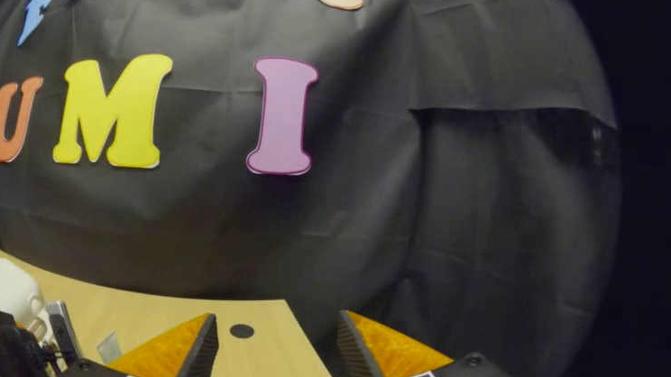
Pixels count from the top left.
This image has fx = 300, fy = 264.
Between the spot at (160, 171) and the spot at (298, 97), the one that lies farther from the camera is the spot at (298, 97).
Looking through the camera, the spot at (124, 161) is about 0.590 m away.
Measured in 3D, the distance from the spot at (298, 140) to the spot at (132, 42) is 0.560 m.
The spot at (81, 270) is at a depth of 0.554 m.
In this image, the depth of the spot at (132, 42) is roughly 0.564 m.
